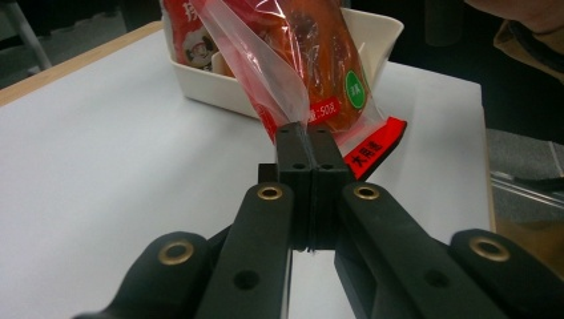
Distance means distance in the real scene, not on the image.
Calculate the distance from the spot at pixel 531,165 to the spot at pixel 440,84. about 135.7 cm
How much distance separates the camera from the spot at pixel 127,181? about 25.8 cm
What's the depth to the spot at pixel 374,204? about 7.3 cm
